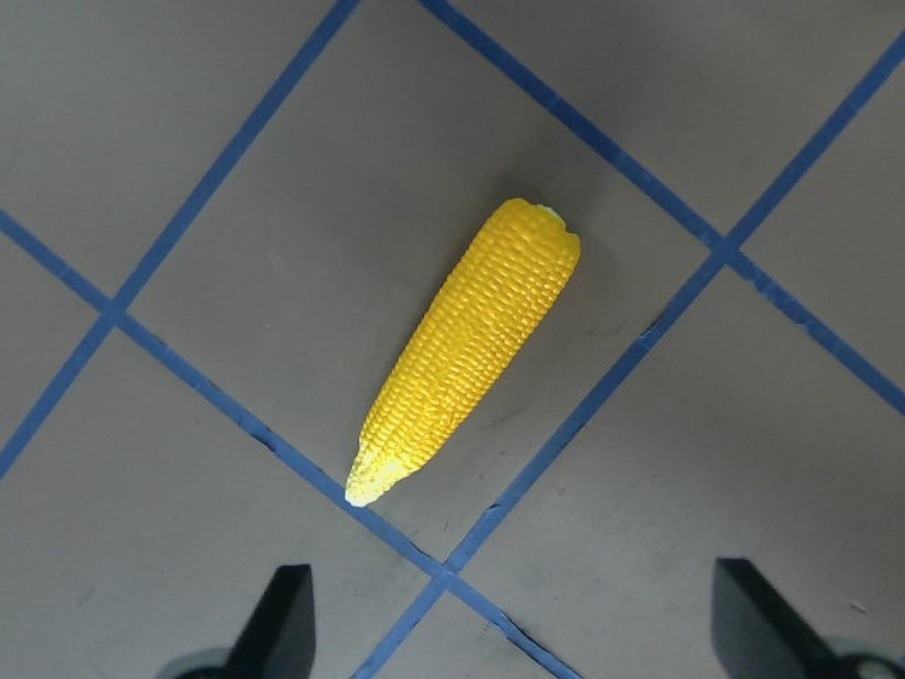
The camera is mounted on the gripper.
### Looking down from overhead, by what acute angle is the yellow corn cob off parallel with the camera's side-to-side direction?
56°

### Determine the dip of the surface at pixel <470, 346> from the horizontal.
3°

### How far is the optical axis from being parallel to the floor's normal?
7°

